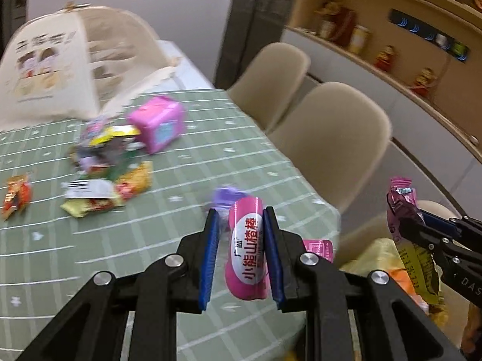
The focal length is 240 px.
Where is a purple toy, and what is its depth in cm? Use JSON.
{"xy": [224, 195], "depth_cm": 35.6}
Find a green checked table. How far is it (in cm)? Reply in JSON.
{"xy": [50, 260], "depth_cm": 22.2}
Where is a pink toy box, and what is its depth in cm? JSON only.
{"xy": [159, 122], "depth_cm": 39.8}
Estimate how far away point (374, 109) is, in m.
0.691
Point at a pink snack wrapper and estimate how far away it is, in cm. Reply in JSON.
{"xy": [247, 252], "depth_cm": 10.2}
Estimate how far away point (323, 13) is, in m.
1.211
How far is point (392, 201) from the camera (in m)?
0.165
